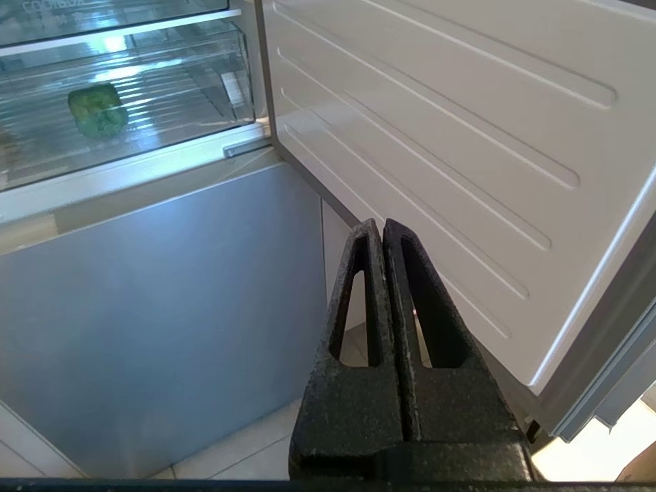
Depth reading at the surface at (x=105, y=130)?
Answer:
Roughly 65.9 cm.
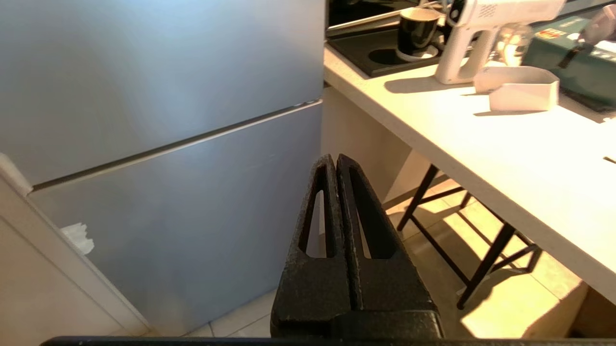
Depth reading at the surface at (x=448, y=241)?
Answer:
Roughly 140.6 cm.
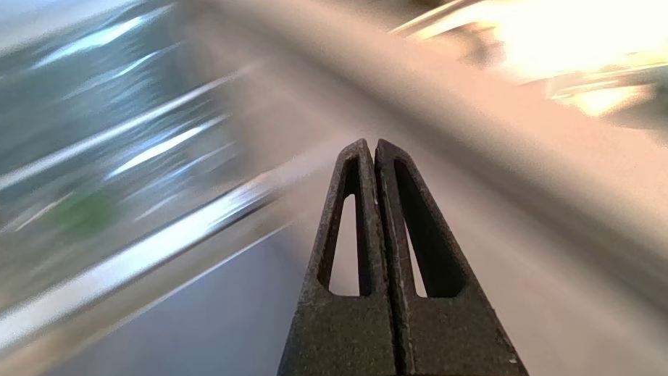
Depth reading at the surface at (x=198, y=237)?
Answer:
Roughly 72.1 cm.
